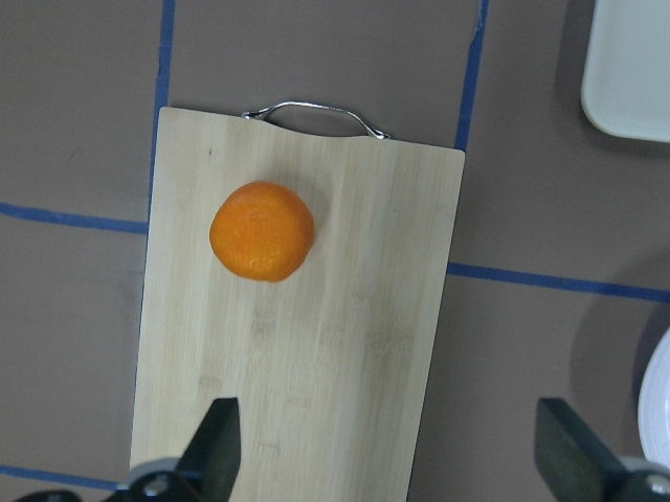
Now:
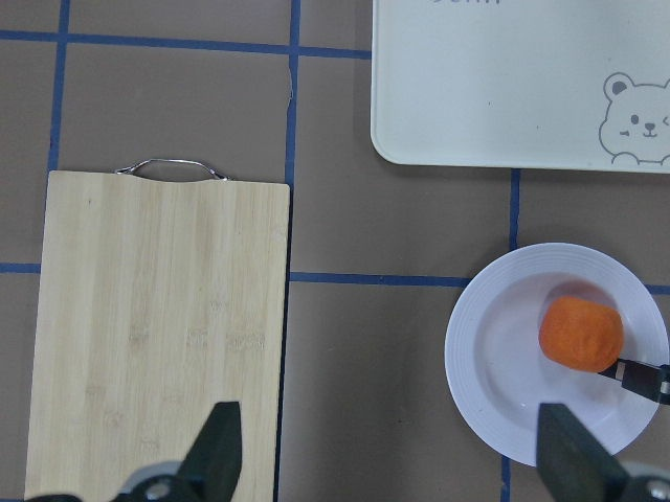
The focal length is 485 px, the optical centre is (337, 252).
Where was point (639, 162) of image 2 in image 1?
out of view
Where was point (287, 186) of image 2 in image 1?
[462, 154]
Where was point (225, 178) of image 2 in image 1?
[382, 135]
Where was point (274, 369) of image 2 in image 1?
[421, 380]
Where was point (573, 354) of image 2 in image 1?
out of view
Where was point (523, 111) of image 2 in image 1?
out of view
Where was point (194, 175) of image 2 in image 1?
[342, 127]
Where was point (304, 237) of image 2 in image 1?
[473, 222]
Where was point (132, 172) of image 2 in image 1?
[264, 117]
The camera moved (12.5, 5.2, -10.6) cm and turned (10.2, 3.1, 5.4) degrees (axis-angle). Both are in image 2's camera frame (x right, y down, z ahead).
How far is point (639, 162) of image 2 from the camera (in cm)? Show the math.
Same point in image 1: out of view, so can't triangulate
Depth ≈ 52.8 cm
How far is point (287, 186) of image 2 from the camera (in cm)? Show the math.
Same point in image 1: (462, 154)
Lens distortion: small
Without the rotation = (462, 154) rotated by (-10.2, -3.1, -5.4) degrees = (427, 232)
Disparity in x = 427 − 287 = 140 px
Pixels from centre = 427 − 337 = 90 px
Depth = (focal length × move right − pixels from centre × move ahead) ÷ disparity = (485 × 12.5 − 90 × (-10.6)) ÷ 140 = (6062.5 − (-954)) ÷ 140 = 7016.5 ÷ 140 = 50.1 cm
